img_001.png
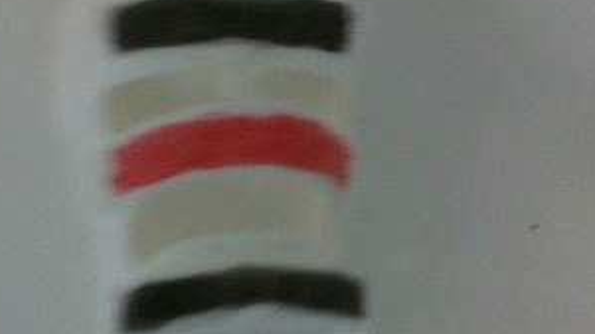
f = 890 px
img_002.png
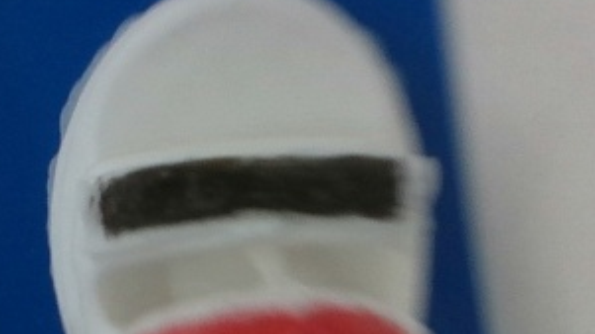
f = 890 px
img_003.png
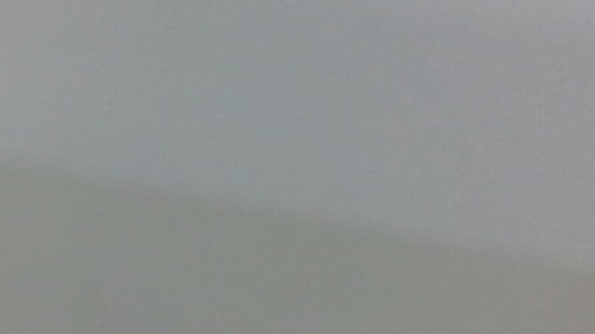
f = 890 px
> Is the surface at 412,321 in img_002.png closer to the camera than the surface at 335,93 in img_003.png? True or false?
true
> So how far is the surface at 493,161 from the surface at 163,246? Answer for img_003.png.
0.237 m
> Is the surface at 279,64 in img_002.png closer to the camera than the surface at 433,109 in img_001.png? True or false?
true
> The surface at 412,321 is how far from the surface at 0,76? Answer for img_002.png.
0.079 m
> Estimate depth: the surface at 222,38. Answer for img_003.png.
0.625 m
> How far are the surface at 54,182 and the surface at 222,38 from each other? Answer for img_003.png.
0.184 m
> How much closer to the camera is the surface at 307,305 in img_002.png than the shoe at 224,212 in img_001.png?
0.025 m
